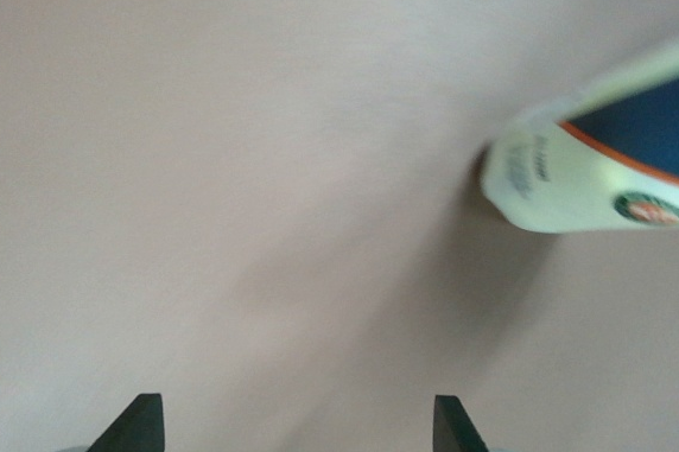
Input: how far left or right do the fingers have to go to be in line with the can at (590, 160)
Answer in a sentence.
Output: In the left-right direction, the can at (590, 160) is displaced from the claw by 125 millimeters to the right.
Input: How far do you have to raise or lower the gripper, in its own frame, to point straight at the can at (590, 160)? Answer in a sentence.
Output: In the gripper's frame, the can at (590, 160) sits relative to its pointing line, up or down, at 97 millimeters up.
